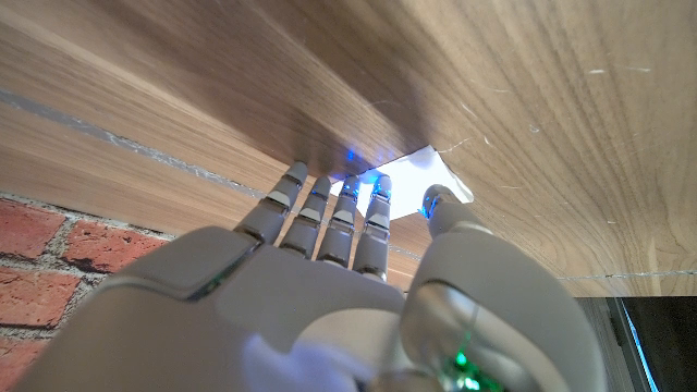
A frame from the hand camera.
### What is the distance between the camera and the surface at 247,29? Report lengths in centimetres. Roughly is fine. Format: JSON
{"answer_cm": 11}

### Report the depth value at the white sheet @ 419,180. Report lengths in centimetres. Roughly is fine. Format: JSON
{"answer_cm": 19}

### Which lies at the greater depth: the surface at 637,31 or the surface at 236,206? Format: JSON
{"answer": "surface at 236,206"}

### Range to the surface at 294,88? Report lengths in centimetres. Roughly is fine. Format: JSON
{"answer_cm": 13}

### what depth is the surface at 106,262 at
Report lengths in centimetres. Roughly is fine. Format: JSON
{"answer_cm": 34}

